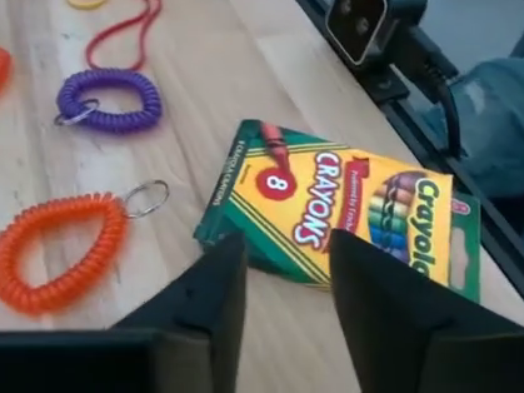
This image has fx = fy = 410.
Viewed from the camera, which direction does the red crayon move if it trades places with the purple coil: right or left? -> left
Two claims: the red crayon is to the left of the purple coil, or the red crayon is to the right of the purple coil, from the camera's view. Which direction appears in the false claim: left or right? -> left
